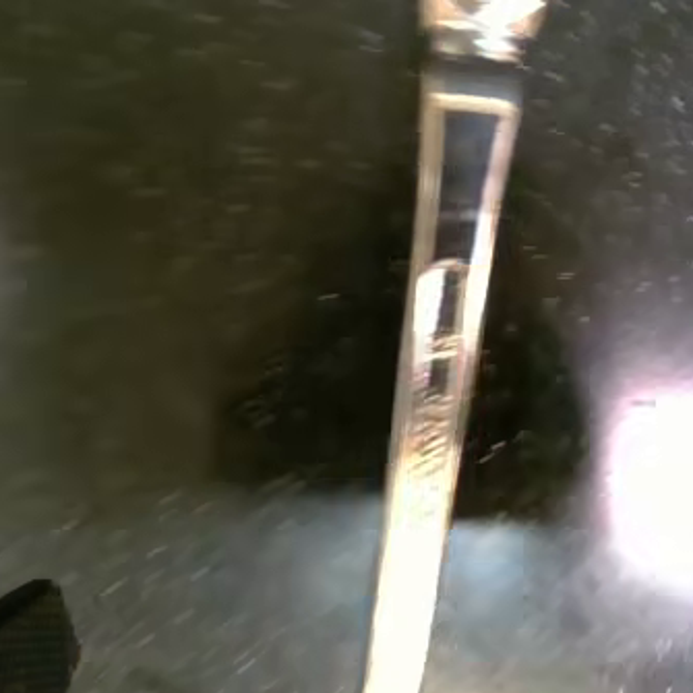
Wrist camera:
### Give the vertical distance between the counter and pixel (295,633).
0mm

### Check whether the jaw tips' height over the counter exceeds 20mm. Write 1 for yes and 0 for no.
1

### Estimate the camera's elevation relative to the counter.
126mm

